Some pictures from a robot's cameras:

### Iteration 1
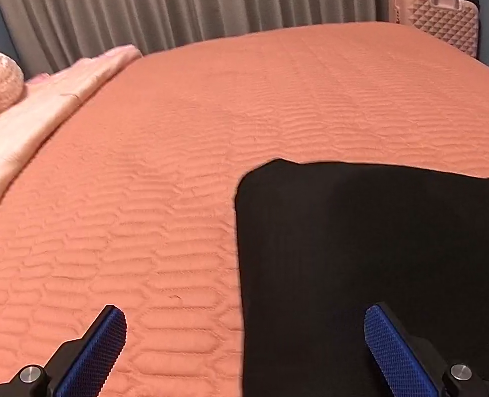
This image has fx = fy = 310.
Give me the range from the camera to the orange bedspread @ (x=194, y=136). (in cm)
45.8 centimeters

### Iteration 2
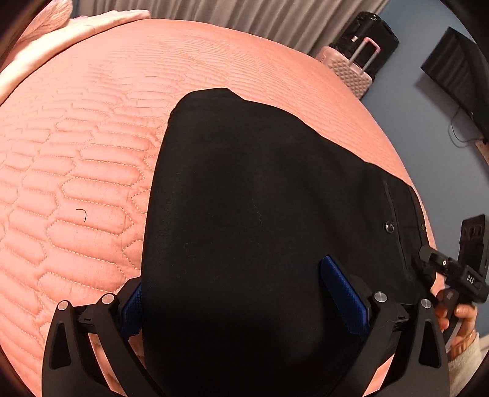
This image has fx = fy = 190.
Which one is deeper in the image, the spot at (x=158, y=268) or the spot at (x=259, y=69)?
The spot at (x=259, y=69)
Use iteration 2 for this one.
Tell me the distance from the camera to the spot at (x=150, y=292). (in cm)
8.0 centimeters
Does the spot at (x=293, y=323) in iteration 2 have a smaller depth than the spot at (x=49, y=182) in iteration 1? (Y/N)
Y

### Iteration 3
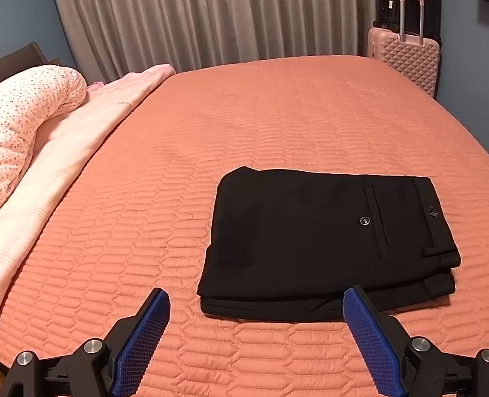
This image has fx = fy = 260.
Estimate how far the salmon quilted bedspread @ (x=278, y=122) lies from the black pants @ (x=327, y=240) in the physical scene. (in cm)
44.0 centimeters
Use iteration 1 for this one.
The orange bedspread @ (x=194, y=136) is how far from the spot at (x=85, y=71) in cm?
76.8 centimeters
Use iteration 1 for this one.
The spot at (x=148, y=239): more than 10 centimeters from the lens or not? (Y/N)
Y
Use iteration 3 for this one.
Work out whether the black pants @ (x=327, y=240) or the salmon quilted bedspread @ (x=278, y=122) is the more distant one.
The salmon quilted bedspread
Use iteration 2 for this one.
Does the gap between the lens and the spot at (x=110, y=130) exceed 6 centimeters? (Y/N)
Y
